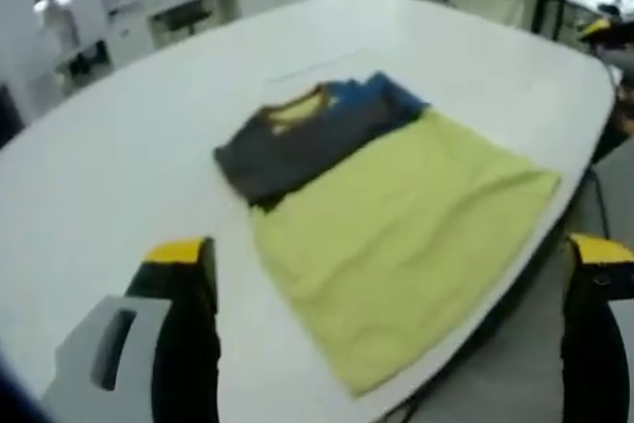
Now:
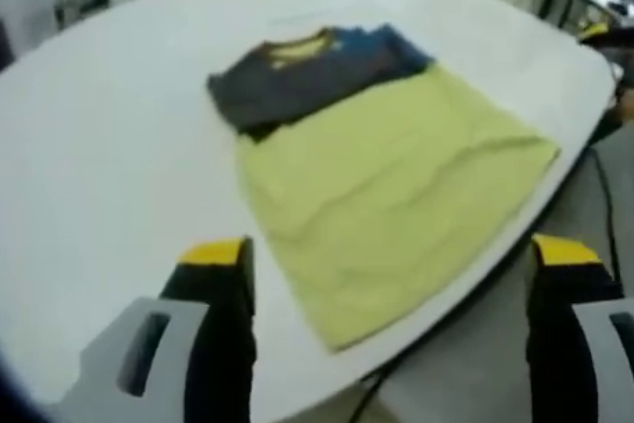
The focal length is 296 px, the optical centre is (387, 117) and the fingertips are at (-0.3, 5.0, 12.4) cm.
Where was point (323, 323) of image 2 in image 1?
[345, 373]
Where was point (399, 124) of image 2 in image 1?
[399, 178]
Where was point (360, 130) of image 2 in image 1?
[362, 189]
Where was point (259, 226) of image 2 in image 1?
[279, 293]
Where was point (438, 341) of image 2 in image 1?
[452, 381]
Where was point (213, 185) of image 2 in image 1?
[232, 258]
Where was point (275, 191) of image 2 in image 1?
[290, 260]
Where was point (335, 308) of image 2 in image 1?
[354, 358]
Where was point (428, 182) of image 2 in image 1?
[433, 234]
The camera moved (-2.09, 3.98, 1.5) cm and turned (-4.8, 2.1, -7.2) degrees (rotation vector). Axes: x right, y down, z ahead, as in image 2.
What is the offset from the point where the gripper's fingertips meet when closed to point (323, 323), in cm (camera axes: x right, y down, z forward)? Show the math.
Same point in image 1: (345, 373)
Lens distortion: too large to triangulate
Depth by eye ~ 18.4 cm
Right of the camera ~ -4.9 cm
Down from the camera ~ 15.9 cm
From the fingertips = (right, down, depth) - fingertips = (-4.9, 15.9, 18.4) - (-0.3, 5.0, 12.4) = (-4.6, 10.9, 6.0) cm
Between the fingers? no
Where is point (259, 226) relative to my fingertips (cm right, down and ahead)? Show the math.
Same point in image 1: (279, 293)
Lens distortion: too large to triangulate
Depth by eye ~ 24.2 cm
Right of the camera ~ -11.8 cm
Down from the camera ~ 10.0 cm
From the fingertips = (right, down, depth) - fingertips = (-11.8, 10.0, 24.2) - (-0.3, 5.0, 12.4) = (-11.5, 5.0, 11.8) cm
Between the fingers? no
